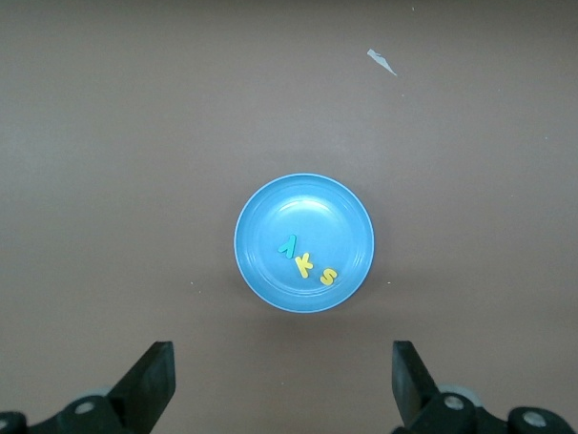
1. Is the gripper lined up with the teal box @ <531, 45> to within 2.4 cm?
I'd need a view that shows the teal box, and this one doesn't.
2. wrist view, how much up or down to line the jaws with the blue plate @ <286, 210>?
Up: 2.8 cm
